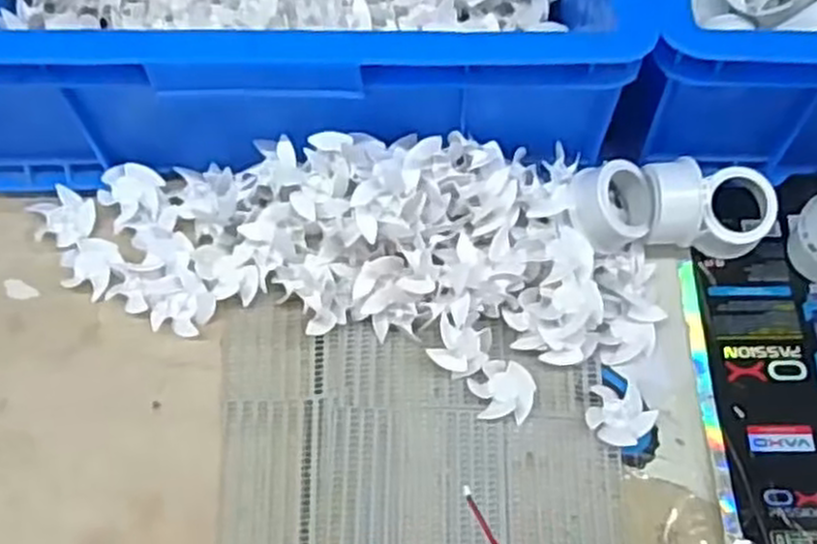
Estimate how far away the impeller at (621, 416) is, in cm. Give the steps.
Edges: (584, 416), (658, 416)
Real span ≈ 4.2 cm
Span in pixels = 658 − 584 = 74 px
Focal length ≈ 770 px
Depth = focal length × real span / span in pixels = 770 × 4.2 / 74 = 43.7 cm
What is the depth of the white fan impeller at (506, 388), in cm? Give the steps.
Edges: (467, 389), (537, 389)
Real span ≈ 4.0 cm
Span in pixels = 537 − 467 = 70 px
Depth = focal length × real span / span in pixels = 770 × 4.0 / 70 = 44.0 cm
